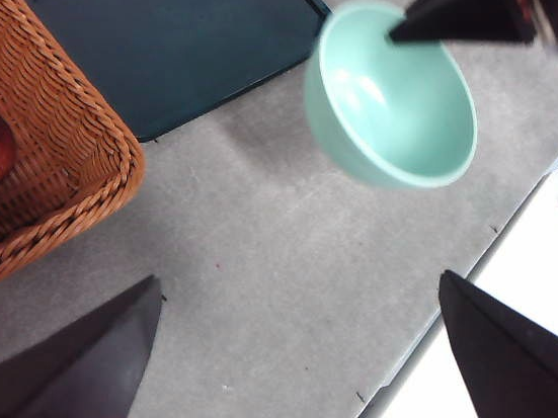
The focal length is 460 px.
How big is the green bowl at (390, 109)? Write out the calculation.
Real span: about 12.9 cm
Edge pixels: (390, 5), (390, 186)
Span in the image = 186 - 5 = 181 px
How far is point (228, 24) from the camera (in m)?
0.438
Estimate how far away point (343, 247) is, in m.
0.386
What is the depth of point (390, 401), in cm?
34.5
